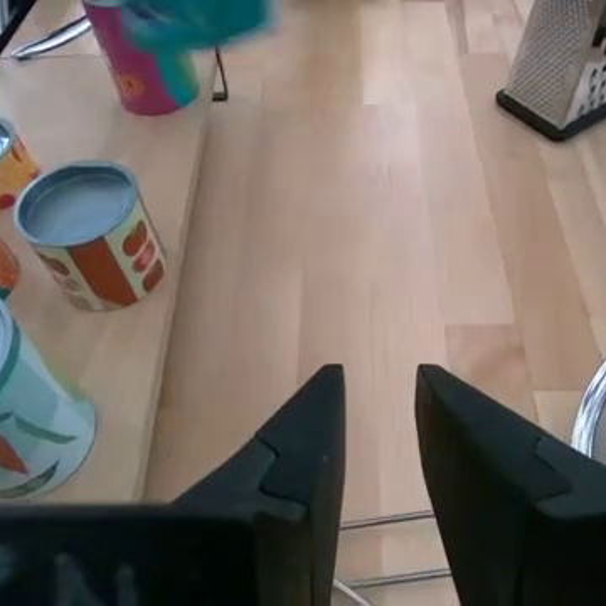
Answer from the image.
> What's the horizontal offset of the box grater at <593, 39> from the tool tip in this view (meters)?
right by 0.176 meters
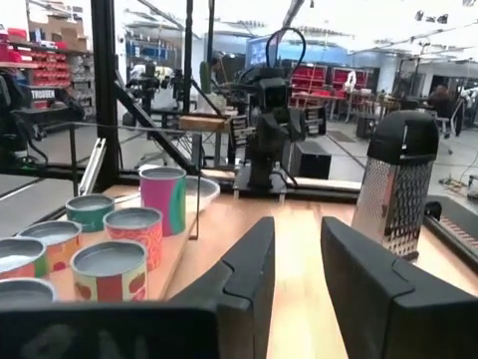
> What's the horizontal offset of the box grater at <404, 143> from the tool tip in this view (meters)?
right by 0.183 meters
